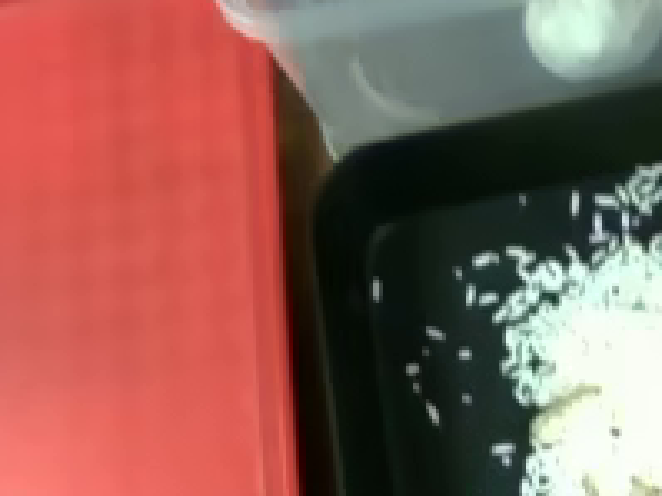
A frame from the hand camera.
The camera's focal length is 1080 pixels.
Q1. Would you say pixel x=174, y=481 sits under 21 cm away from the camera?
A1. no

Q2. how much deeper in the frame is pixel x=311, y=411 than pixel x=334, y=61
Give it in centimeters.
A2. 4.9 cm

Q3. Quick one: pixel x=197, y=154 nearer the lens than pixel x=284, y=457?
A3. no

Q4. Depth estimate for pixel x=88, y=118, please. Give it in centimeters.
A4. 41.6 cm

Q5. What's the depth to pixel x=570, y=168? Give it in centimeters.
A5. 35.6 cm

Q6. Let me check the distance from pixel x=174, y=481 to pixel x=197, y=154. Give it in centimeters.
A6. 11.9 cm

